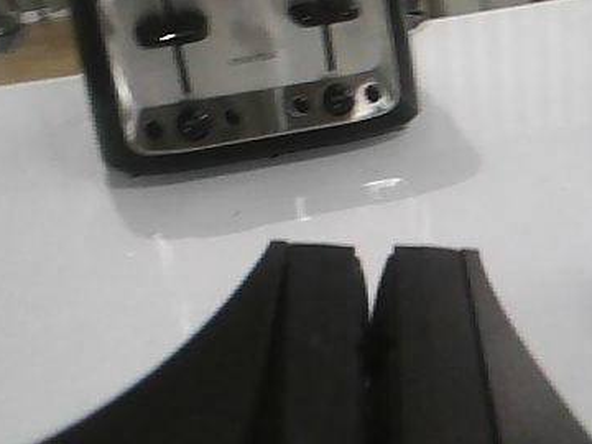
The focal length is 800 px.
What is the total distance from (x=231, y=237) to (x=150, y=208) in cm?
8.6

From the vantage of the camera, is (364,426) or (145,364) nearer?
(364,426)

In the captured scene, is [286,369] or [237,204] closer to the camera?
[286,369]

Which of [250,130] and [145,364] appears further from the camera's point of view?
[250,130]

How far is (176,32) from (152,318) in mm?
218

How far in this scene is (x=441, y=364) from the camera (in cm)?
8.9

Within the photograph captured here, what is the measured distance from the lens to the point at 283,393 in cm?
8.7

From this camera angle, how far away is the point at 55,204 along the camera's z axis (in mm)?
652

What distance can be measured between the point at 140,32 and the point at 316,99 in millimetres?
144

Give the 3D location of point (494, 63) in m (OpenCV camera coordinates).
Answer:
(0.204, -0.163, 0.807)

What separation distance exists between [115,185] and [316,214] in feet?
0.594

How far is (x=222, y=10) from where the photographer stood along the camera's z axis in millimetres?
600

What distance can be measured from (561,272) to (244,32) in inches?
11.61

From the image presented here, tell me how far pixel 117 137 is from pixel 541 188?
0.325 m

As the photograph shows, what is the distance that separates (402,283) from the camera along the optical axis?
0.106m

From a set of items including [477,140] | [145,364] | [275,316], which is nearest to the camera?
[275,316]

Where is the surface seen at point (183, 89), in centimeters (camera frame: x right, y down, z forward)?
(-8.7, -10.2, 62.7)

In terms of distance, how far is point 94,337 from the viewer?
49.7 centimetres

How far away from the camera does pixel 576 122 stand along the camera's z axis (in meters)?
0.663

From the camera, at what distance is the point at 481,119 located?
2.275 feet

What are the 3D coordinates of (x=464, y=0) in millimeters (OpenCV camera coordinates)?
(285, -374, 1321)

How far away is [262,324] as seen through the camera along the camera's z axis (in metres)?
0.095

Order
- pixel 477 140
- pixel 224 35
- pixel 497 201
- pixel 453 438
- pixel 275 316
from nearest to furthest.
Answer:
pixel 453 438 → pixel 275 316 → pixel 497 201 → pixel 224 35 → pixel 477 140
